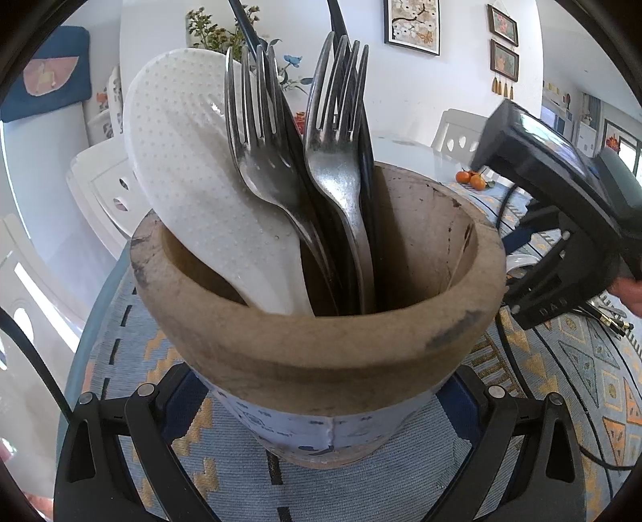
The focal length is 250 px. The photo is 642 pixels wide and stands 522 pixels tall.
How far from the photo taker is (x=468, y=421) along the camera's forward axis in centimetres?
6.8

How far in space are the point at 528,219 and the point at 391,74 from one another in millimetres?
950

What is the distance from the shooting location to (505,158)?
9.7 cm

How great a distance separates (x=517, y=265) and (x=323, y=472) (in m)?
0.276

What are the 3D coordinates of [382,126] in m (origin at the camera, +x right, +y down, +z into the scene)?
(0.266, -0.593, 0.905)

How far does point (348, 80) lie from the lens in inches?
2.97

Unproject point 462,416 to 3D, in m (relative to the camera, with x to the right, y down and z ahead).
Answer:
(0.055, 0.055, 0.073)

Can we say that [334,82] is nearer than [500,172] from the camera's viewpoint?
Yes

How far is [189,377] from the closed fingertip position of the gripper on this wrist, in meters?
0.069

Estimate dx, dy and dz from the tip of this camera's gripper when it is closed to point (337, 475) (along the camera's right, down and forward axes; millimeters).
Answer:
(10, 68, -34)

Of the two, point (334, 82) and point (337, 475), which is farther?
point (337, 475)

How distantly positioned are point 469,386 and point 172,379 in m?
0.113

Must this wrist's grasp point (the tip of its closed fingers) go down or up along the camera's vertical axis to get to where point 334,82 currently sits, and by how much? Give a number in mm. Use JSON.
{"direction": "up", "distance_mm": 104}

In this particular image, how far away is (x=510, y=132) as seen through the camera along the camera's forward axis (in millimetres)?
87

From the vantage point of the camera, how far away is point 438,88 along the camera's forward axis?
2.698 feet

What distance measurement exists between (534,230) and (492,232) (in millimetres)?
175

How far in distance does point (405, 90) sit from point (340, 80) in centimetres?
106.3

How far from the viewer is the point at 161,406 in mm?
66

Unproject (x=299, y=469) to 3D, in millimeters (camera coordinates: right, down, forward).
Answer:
(-10, 102, 100)

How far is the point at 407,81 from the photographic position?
0.789 meters

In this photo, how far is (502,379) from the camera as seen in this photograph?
127 millimetres

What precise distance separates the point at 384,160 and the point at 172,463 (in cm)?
66.2

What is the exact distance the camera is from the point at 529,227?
0.572 feet

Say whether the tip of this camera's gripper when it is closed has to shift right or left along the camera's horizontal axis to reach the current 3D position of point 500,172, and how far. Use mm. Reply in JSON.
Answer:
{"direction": "right", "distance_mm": 99}
